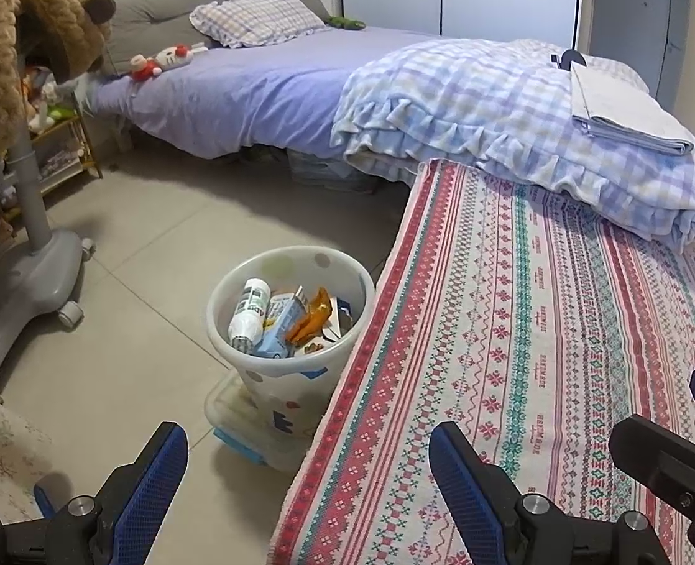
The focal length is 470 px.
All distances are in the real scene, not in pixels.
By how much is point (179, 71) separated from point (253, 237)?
0.615m

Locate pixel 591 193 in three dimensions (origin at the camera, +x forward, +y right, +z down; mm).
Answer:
(507, 369, -145)

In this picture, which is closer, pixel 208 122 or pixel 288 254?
pixel 288 254

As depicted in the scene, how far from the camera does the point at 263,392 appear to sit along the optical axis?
411 mm

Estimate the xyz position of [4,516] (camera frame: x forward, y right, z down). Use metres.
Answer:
(0.317, -0.476, 0.310)

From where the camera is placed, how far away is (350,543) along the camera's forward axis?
0.726 feet

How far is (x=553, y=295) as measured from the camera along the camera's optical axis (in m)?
0.404

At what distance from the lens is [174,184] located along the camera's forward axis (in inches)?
51.01

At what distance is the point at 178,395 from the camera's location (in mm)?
672

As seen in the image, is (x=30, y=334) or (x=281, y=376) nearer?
(x=281, y=376)

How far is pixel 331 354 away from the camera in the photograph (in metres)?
0.363

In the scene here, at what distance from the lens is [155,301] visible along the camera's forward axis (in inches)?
33.89

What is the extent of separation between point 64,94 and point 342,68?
1.134m

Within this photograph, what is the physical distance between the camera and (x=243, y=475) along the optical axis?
563 mm

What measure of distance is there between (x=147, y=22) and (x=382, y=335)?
1.667m

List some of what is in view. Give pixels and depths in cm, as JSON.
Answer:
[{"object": "bottle", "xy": [248, 308], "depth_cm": 43.9}, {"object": "white bin", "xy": [288, 315], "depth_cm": 44.1}, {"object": "table", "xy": [539, 380], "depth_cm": 32.0}, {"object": "floor", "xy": [148, 256], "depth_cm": 98.9}]

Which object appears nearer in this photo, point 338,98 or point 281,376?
point 281,376

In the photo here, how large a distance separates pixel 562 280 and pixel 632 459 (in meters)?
0.365
